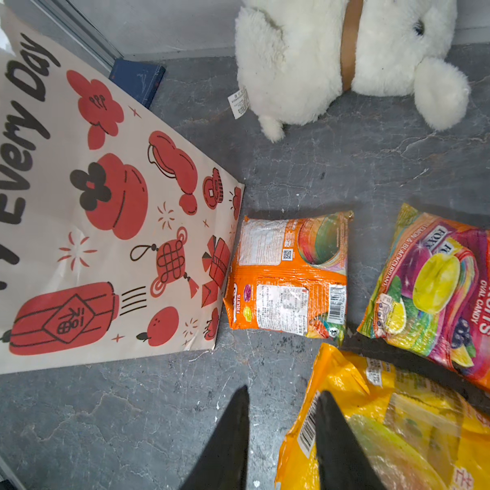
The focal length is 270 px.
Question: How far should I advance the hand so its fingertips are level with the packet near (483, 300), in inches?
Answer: About 4.9 inches.

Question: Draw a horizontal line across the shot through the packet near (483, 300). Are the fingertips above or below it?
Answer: Below.

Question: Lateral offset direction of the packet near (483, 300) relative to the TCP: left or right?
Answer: Right.

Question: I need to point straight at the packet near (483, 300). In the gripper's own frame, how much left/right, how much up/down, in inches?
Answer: Right by 6.8 inches, then down by 2.2 inches.

